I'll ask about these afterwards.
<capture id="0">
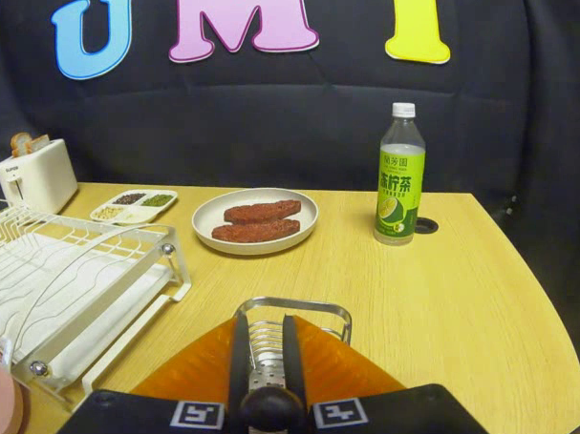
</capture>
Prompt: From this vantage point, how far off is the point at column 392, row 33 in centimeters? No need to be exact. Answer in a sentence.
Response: The point at column 392, row 33 lies at roughly 54 cm from the camera.

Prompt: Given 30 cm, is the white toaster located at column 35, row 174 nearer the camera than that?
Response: no

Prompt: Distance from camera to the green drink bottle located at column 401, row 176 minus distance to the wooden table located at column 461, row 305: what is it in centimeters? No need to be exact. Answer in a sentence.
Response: Measured from the camera, the green drink bottle located at column 401, row 176 sits behind the wooden table located at column 461, row 305 by 9 cm.

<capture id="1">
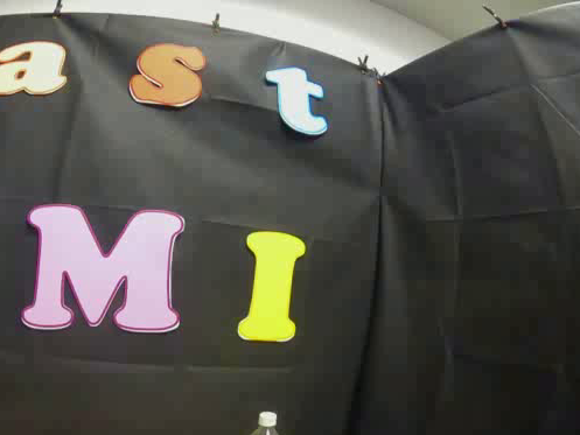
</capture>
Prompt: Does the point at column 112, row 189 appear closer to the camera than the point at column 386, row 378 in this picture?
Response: yes

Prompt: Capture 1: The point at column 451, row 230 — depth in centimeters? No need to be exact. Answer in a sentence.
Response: From where the picture was taken, the point at column 451, row 230 is about 99 cm away.

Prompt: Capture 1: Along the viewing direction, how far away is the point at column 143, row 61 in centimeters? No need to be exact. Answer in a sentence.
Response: The estimated depth of the point at column 143, row 61 from the camera is 92 cm.

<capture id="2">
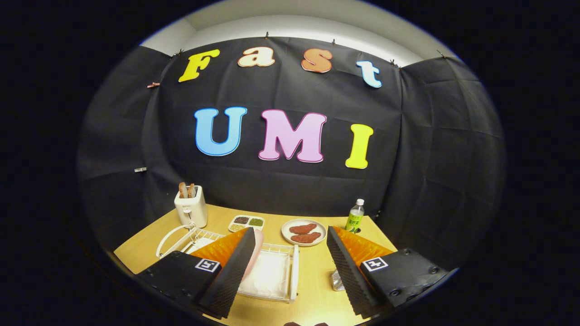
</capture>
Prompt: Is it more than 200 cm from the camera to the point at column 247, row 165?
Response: no

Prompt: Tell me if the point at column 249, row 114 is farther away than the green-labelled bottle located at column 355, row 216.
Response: yes

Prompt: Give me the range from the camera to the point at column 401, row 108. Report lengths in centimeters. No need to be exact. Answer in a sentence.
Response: The picture puts the point at column 401, row 108 at a depth of 80 cm.

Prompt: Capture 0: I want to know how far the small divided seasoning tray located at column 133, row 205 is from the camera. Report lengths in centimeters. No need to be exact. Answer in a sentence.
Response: Relative to the camera, the small divided seasoning tray located at column 133, row 205 sits at a depth of 56 cm.

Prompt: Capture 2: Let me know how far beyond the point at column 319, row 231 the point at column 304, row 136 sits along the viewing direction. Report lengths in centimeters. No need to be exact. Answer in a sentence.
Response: Seen from the camera, the point at column 304, row 136 lies further off than the point at column 319, row 231 by about 16 cm.

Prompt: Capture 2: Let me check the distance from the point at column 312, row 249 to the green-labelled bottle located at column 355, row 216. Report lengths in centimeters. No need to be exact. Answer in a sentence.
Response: The straight-line distance between the point at column 312, row 249 and the green-labelled bottle located at column 355, row 216 is 23 cm.

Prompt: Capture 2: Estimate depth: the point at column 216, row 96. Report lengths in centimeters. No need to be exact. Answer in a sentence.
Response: Relative to the camera, the point at column 216, row 96 sits at a depth of 67 cm.

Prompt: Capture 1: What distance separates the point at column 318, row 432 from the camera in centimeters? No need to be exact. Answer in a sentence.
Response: The point at column 318, row 432 is at a depth of 89 cm.

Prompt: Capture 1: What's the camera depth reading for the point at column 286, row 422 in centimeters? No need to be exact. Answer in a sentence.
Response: Judging by eye, the point at column 286, row 422 is 85 cm from the camera.

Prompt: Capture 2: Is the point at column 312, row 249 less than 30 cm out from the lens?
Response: no

